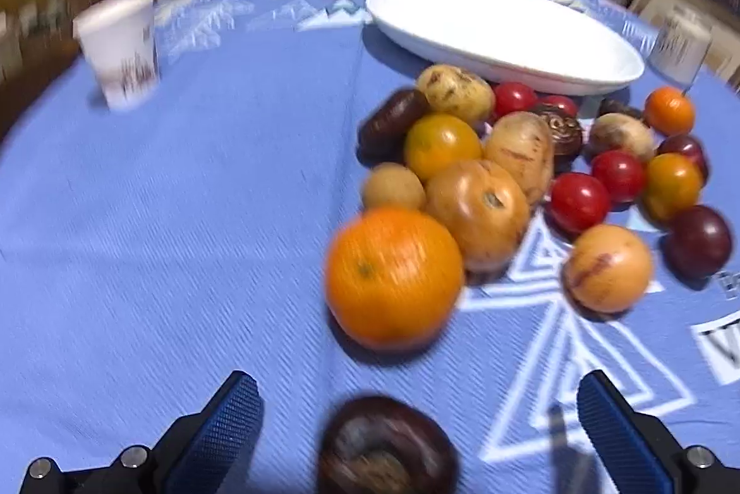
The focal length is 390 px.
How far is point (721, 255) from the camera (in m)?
0.150
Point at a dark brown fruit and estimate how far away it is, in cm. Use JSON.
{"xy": [388, 467], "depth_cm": 9.6}
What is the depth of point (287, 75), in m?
0.252
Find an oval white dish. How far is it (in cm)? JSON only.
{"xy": [505, 34], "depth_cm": 32.8}
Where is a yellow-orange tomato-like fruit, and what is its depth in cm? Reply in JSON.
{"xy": [480, 214], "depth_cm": 13.9}
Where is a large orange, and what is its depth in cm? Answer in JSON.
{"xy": [395, 277], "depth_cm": 11.2}
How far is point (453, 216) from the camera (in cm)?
13.9
